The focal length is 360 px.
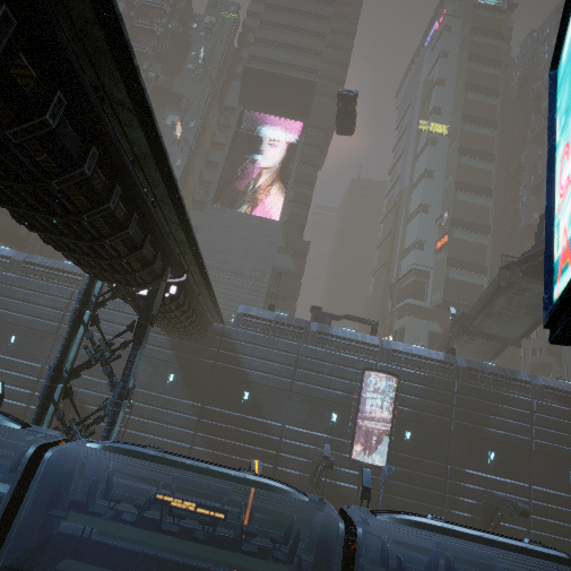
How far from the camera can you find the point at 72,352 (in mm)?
13890

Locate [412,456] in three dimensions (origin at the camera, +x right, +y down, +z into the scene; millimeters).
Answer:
(9052, 12346, 26248)

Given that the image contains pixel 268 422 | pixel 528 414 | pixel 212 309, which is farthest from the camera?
pixel 528 414

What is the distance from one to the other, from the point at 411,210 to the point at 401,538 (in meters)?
47.8

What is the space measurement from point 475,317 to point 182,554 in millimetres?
30003

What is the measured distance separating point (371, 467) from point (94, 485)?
19.8 m

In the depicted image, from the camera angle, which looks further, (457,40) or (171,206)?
(457,40)

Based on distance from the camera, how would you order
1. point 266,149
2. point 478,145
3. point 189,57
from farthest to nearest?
point 266,149, point 478,145, point 189,57

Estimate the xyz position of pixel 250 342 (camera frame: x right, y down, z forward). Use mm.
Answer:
(-2725, 4340, 27266)

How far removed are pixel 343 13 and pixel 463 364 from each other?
5615cm

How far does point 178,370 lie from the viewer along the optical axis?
26.3m

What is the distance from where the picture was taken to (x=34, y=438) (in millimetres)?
12360

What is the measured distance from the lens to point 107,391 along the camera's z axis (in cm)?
2519

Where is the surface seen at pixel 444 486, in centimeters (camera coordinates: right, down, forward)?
(1123, 1431, 2589)

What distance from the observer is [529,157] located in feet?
204

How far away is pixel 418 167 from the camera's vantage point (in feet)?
199

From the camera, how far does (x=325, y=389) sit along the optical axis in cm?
2679

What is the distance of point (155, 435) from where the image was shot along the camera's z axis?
81.5ft

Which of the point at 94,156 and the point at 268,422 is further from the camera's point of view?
the point at 268,422

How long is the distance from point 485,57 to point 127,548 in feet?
252

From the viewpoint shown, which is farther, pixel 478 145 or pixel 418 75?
pixel 418 75

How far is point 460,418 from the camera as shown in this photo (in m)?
27.1

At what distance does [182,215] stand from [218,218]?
31828 mm
